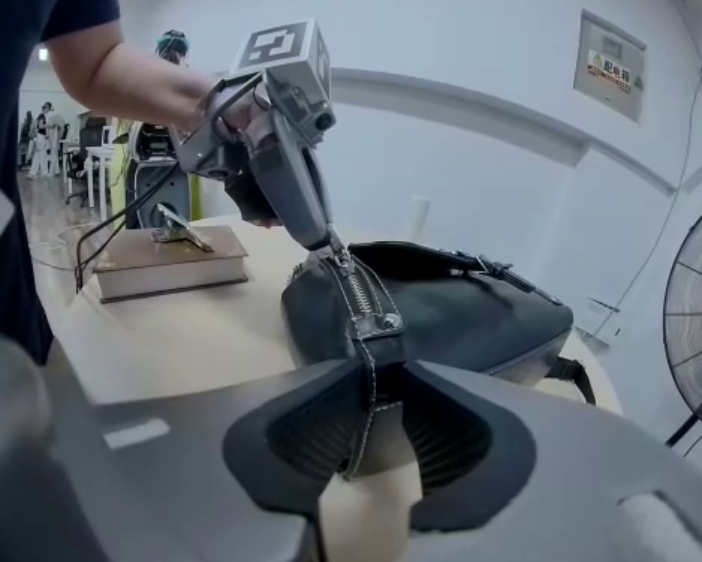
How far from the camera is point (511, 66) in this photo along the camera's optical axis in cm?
59.0

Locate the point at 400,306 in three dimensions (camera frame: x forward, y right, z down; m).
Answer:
(0.137, 0.030, 0.016)

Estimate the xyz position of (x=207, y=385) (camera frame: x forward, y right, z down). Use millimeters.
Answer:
(196, -138, 101)

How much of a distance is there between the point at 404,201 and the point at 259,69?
3.731 feet

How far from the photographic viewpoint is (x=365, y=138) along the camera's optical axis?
1.094m

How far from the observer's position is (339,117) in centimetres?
109.4

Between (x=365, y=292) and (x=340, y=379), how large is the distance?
2.28 inches

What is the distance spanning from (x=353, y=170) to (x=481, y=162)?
69.6cm

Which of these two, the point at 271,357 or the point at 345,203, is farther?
the point at 345,203

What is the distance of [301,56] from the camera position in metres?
0.113

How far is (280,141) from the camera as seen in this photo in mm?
135

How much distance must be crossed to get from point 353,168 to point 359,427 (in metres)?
1.281

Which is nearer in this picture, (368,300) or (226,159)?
(368,300)

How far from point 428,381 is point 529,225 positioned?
1295mm

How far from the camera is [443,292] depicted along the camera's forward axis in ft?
0.493

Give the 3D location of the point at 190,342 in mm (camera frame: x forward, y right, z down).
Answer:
(233, -180, 72)

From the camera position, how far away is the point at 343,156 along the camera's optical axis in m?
1.176

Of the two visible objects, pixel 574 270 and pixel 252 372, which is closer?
pixel 252 372

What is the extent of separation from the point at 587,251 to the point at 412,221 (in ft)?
3.503

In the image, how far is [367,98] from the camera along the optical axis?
99.8 cm

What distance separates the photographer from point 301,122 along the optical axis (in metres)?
0.168

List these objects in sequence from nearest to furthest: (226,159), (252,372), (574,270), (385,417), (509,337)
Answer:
(385,417)
(509,337)
(226,159)
(252,372)
(574,270)

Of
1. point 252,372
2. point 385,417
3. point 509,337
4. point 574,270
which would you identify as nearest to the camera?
point 385,417
